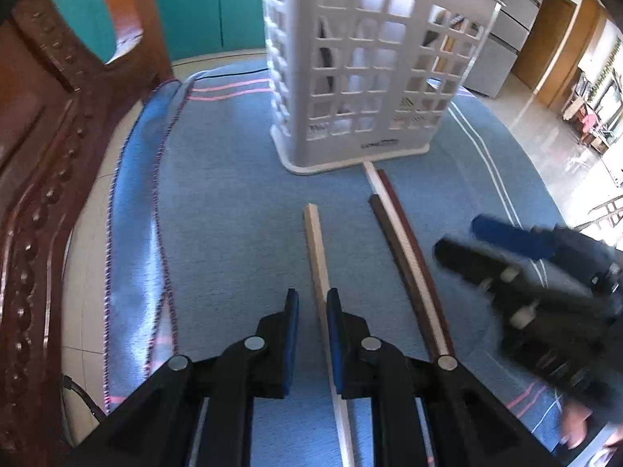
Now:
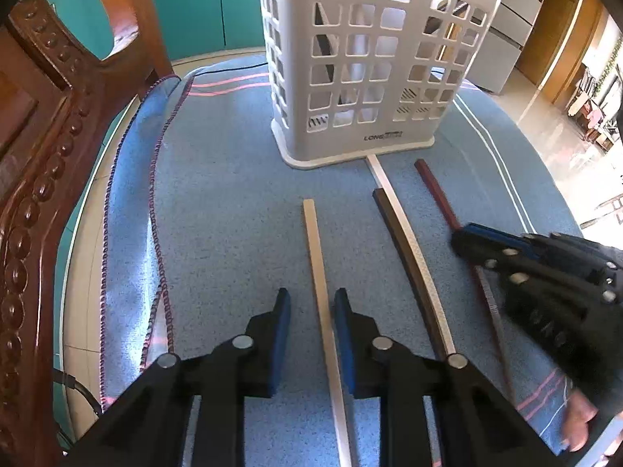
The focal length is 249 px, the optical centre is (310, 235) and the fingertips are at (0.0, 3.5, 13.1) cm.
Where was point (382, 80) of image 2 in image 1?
[380, 91]
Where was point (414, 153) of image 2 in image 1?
[409, 160]
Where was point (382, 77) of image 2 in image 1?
[380, 88]
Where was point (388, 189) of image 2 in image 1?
[383, 195]
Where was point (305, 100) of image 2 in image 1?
[306, 110]
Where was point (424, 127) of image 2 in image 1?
[420, 135]
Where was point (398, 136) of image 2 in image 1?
[394, 144]
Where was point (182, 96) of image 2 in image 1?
[183, 100]
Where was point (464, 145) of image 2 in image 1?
[457, 152]
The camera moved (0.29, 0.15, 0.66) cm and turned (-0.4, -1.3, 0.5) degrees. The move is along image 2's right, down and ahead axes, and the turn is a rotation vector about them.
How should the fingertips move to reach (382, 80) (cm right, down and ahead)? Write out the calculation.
In image 1: (380, 91)
Lens distortion: too large to triangulate
Depth ≈ 11.8 cm
Right of the camera ≈ 4.1 cm
Down from the camera ≈ -8.9 cm
Offset = (right, down, depth) − fingertips = (4.1, -8.9, 11.8) − (0.0, 3.5, 13.1) = (4.1, -12.4, -1.3) cm
Between the fingers? no
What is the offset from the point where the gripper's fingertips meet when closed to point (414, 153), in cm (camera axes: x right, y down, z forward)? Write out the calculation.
In image 1: (409, 160)
Lens distortion: too large to triangulate
Depth ≈ 17.8 cm
Right of the camera ≈ 8.3 cm
Down from the camera ≈ -6.5 cm
Offset = (right, down, depth) − fingertips = (8.3, -6.5, 17.8) − (0.0, 3.5, 13.1) = (8.3, -10.0, 4.7) cm
Between the fingers? no
